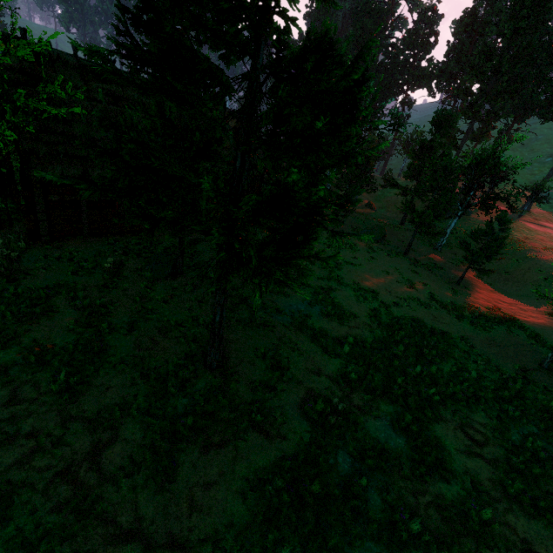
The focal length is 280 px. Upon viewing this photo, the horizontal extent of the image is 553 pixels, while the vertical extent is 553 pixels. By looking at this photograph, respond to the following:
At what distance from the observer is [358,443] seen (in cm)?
736

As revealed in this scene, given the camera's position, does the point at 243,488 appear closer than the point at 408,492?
Yes

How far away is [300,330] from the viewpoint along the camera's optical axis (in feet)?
40.2

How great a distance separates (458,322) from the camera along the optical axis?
1697 cm

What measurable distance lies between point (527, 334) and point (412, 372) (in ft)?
33.7

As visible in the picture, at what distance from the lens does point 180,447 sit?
21.3 feet

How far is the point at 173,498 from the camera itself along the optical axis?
571 cm

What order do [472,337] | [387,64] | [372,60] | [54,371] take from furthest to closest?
[387,64]
[472,337]
[54,371]
[372,60]

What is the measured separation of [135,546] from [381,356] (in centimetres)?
1014

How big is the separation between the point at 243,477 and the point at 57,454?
13.4ft

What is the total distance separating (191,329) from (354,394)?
232 inches

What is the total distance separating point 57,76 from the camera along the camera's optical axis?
509 inches

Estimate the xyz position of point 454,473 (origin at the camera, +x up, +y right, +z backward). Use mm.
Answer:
(-5226, 4713, -7377)

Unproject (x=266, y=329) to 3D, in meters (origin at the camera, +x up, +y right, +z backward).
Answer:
(-2.02, -0.36, -10.53)

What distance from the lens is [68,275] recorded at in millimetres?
11640

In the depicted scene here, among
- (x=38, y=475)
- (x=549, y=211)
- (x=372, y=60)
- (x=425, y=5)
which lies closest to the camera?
(x=372, y=60)

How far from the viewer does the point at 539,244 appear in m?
29.6

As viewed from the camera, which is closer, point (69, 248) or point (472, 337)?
point (69, 248)

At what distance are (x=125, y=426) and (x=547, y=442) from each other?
12.7 meters

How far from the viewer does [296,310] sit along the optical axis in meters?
13.6

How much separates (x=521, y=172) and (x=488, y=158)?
46190 millimetres

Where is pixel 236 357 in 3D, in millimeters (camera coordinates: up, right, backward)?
(-2640, -1295, -9038)
